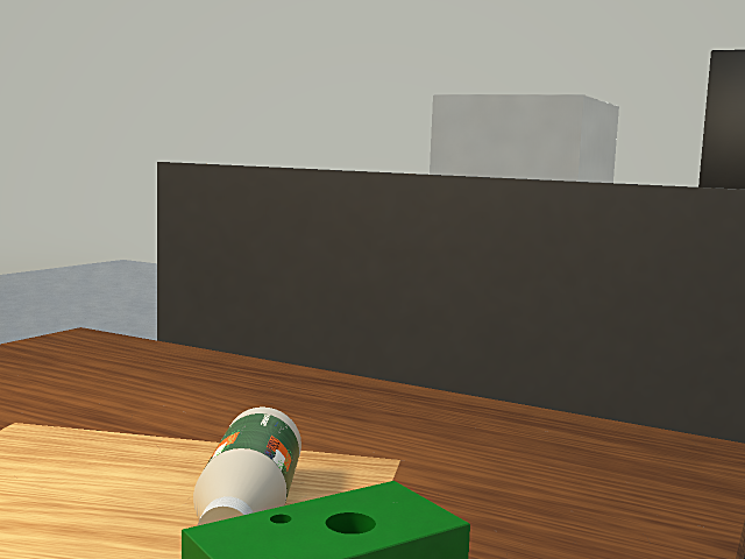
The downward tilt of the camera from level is 8°.
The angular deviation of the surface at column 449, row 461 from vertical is 90°.
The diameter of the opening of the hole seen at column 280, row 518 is 0.9 cm.
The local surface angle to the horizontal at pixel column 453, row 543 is 90°.
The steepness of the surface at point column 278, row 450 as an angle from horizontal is 45°.
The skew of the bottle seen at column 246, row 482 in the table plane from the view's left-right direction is 89°.
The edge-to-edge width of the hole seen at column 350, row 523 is 2.2 cm.
